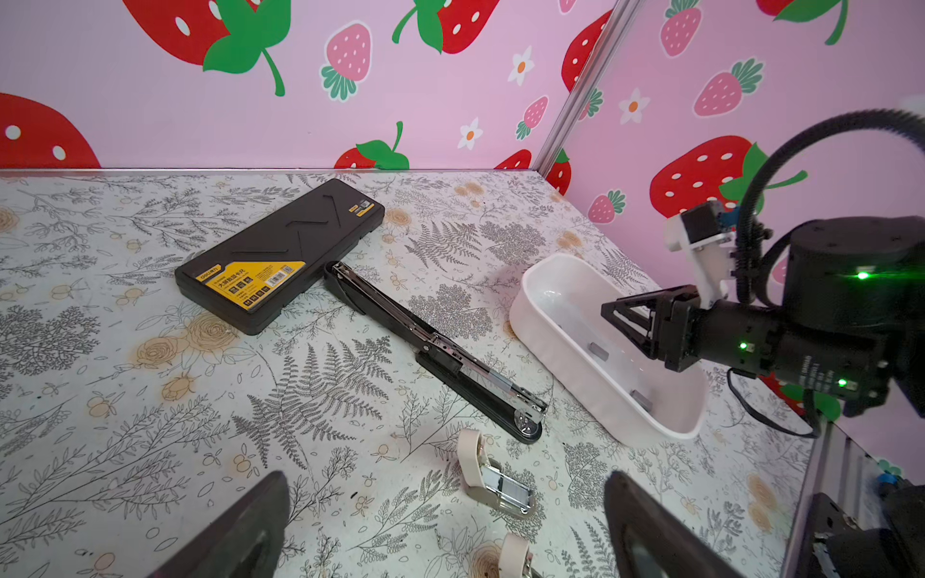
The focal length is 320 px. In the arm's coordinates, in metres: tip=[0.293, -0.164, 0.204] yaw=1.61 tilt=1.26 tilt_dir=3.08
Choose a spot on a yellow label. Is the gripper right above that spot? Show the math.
Yellow label: pixel (252, 280)
Going straight down, the gripper lands: below the image
Error right in the image ≈ -0.150 m
Error up in the image ≈ 0.212 m
Image right, in the arm's axes = (cos(yaw), sin(yaw)) = (cos(1.61), sin(1.61)) = (-0.039, 0.999)
Image up, in the arm's axes = (-sin(yaw), cos(yaw)) = (-0.999, -0.039)
Move = error right × image right + error up × image up = -0.150 × (-0.039, 0.999) + 0.212 × (-0.999, -0.039) = (-0.206, -0.158) m
New position = tip + move = (0.293, -0.164) + (-0.206, -0.158) = (0.087, -0.322) m
Distance to move = √((-0.206)² + (-0.158)²) = 0.260 m
Lined up (within 0.02 m)? 0.260 ≥ 0.02, so no
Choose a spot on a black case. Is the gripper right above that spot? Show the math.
Black case: pixel (313, 231)
Going straight down, the gripper lands: below the image
Error right in the image ≈ -0.116 m
Error up in the image ≈ 0.302 m
Image right, in the arm's axes = (cos(yaw), sin(yaw)) = (cos(1.61), sin(1.61)) = (-0.039, 0.999)
Image up, in the arm's axes = (-sin(yaw), cos(yaw)) = (-0.999, -0.039)
Move = error right × image right + error up × image up = -0.116 × (-0.039, 0.999) + 0.302 × (-0.999, -0.039) = (-0.297, -0.128) m
New position = tip + move = (0.293, -0.164) + (-0.297, -0.128) = (-0.004, -0.292) m
Distance to move = √((-0.297)² + (-0.128)²) = 0.323 m
Lined up (within 0.02 m)? 0.323 ≥ 0.02, so no
